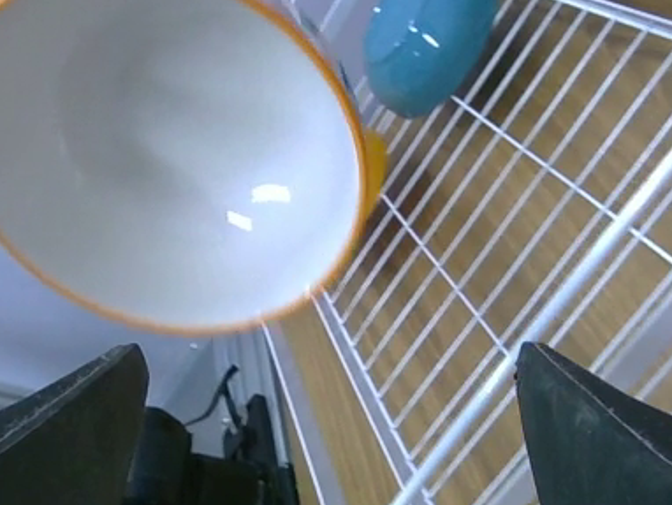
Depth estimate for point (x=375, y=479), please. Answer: 46.3 centimetres.
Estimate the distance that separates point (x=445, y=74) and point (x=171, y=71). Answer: 29.8 centimetres.
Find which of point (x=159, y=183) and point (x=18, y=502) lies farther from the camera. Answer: Point (x=159, y=183).
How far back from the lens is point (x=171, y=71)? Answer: 19.1 centimetres.
